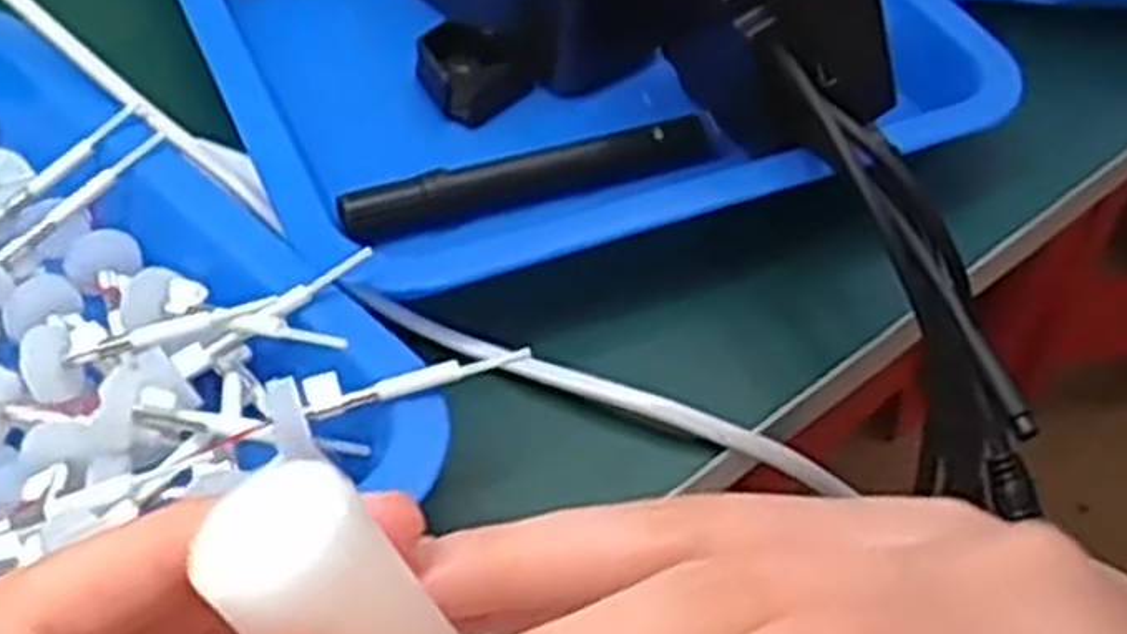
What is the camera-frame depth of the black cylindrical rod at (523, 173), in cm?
42.5
